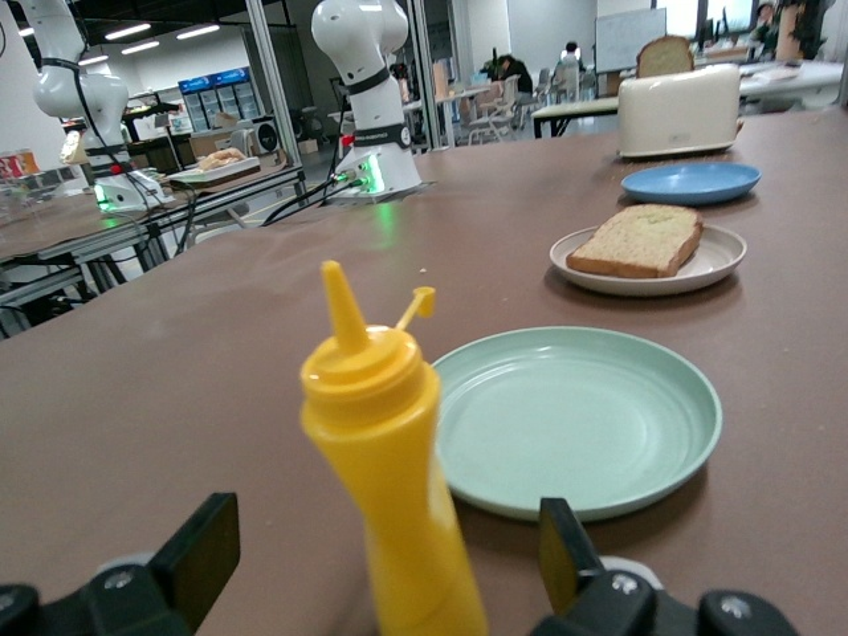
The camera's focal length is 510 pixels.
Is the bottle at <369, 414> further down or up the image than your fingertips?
The bottle at <369, 414> is further up in the image.
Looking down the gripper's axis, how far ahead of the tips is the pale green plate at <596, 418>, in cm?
Close to 17.4 cm.
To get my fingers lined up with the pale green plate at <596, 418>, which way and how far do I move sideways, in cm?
From here, 12.5 cm right.
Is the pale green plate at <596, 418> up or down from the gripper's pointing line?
It's down.
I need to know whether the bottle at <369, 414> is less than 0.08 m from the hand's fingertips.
Yep
